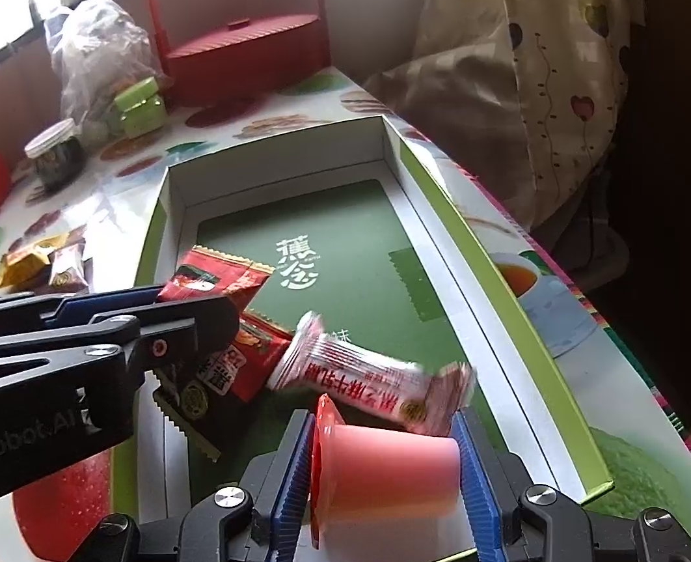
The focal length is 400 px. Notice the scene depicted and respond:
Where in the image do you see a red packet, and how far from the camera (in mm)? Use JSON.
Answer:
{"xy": [217, 279], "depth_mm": 147}

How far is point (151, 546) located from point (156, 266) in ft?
0.509

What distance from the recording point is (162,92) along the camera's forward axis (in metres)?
0.456

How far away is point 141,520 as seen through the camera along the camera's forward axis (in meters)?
0.106

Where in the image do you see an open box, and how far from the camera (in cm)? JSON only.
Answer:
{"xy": [279, 146], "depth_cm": 24.9}

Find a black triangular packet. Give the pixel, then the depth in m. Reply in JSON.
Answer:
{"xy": [202, 393], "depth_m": 0.134}

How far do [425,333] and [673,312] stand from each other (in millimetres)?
835

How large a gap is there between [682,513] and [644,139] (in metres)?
0.753

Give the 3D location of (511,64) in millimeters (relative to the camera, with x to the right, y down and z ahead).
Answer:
(239, -333, 502)

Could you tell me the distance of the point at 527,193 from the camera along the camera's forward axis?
0.527 meters

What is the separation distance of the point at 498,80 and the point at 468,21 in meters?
0.173

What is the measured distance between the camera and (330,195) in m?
0.247

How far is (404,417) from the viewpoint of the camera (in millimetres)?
128

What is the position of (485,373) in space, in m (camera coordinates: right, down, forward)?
(0.055, 0.036, 0.147)

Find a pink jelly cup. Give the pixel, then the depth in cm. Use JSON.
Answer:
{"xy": [390, 471], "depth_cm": 9.2}

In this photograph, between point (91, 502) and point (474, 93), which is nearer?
point (91, 502)

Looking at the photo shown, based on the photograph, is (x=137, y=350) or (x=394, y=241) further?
(x=394, y=241)

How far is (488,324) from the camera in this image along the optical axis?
0.155 meters

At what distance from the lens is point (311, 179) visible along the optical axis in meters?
0.261

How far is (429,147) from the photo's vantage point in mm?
286

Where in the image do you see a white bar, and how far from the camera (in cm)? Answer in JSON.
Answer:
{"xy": [371, 386], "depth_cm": 13.4}

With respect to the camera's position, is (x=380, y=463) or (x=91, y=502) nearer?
(x=380, y=463)
